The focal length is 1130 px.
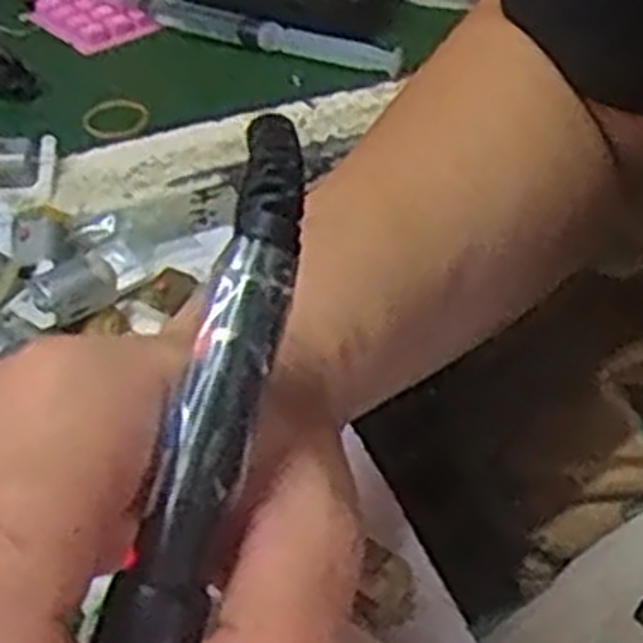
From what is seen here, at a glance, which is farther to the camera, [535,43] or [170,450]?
[535,43]

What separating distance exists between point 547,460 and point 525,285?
0.597 meters

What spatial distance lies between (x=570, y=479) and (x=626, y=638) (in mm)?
560

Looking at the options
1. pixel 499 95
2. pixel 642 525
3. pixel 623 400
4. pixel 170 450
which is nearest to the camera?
pixel 170 450

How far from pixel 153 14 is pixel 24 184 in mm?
175

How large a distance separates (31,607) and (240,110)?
369 millimetres

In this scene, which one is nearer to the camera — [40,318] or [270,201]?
[270,201]

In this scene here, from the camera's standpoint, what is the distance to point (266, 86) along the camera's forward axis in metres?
0.543

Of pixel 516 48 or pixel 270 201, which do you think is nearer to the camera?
pixel 270 201

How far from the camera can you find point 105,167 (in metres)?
0.481

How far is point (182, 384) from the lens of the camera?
0.196 m

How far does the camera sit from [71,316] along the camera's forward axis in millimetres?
398

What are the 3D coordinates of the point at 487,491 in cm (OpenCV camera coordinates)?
(13.4, 13.7, 91.3)

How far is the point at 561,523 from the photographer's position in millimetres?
983

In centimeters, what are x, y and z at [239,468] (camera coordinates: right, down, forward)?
(-1.4, 2.5, 19.6)

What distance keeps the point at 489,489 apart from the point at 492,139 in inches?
23.77

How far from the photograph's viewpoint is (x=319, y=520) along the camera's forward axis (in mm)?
201

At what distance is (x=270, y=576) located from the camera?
0.193 meters

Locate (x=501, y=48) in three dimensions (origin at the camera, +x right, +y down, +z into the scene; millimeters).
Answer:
(61, -92, 378)

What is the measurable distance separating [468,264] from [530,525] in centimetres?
67.7

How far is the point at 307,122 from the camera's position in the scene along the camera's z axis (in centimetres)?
50.6

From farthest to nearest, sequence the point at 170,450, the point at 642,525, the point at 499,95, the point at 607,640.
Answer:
the point at 642,525, the point at 607,640, the point at 499,95, the point at 170,450

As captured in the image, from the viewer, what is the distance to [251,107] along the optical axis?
1.723ft
